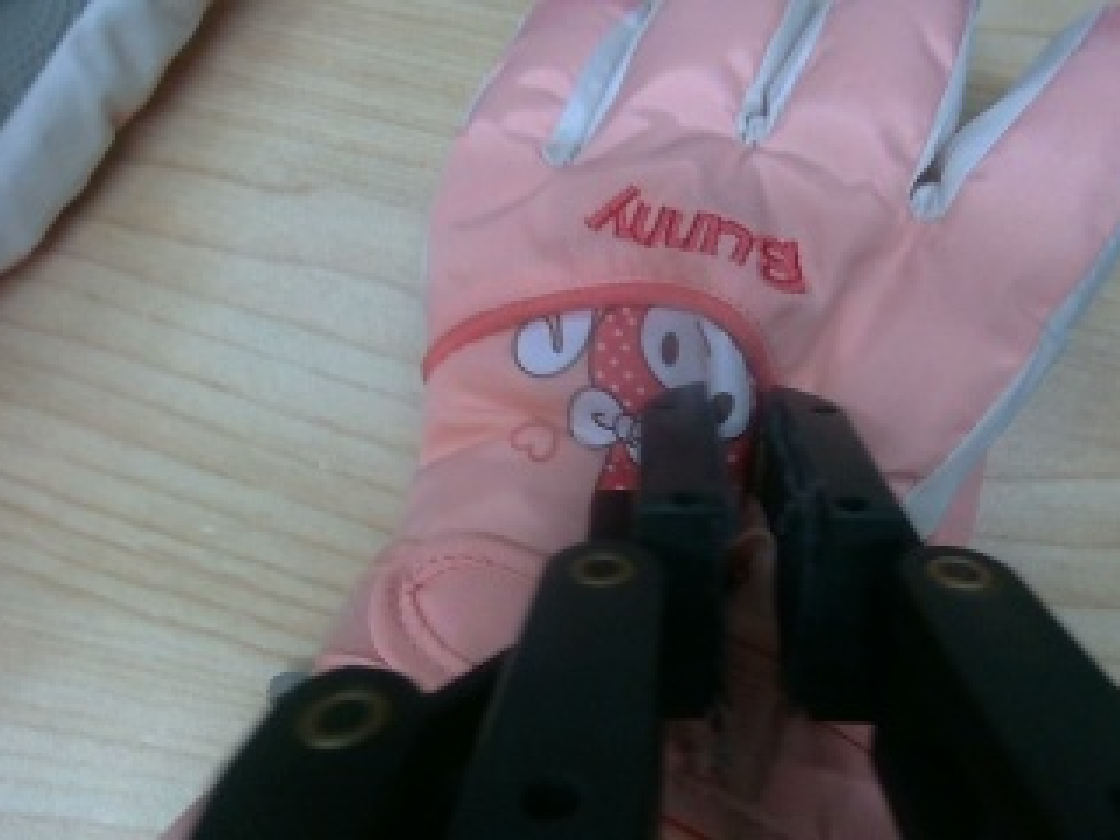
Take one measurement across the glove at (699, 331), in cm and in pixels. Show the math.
True span ≈ 8.9 cm
Endpoints: (432, 263), (1012, 411)
Span in pixels = sqrt((1012 - 432)^2 + (411 - 263)^2) = 599 px
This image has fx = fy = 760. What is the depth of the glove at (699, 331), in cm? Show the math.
Distance = focal length * true span / span in pixels = 760 * 8.9 / 599 = 11.3 cm
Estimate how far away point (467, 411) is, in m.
0.10
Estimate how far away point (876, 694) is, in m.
0.08
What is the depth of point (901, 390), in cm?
11.0
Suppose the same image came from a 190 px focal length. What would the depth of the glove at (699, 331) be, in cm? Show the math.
Distance = focal length * true span / span in pixels = 190 * 8.9 / 599 = 2.8 cm
